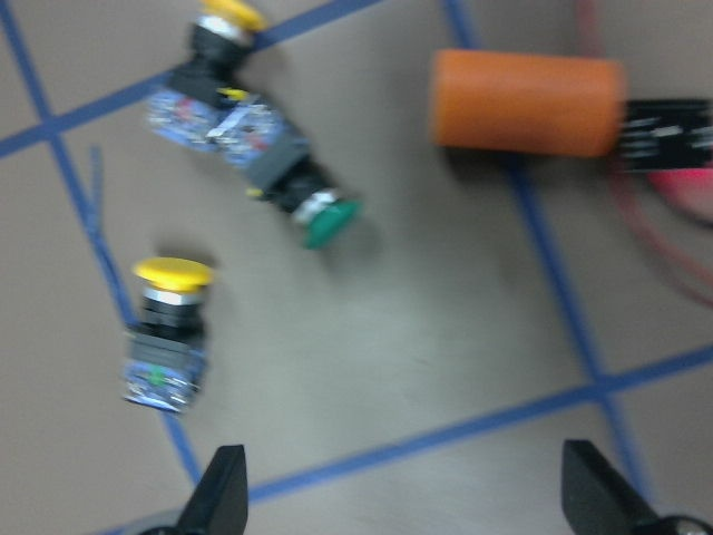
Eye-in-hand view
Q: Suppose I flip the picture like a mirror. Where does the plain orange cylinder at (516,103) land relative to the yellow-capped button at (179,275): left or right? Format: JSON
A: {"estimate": "left"}
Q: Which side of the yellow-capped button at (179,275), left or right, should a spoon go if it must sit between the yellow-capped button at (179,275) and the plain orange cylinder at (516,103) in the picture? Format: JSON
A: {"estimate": "right"}
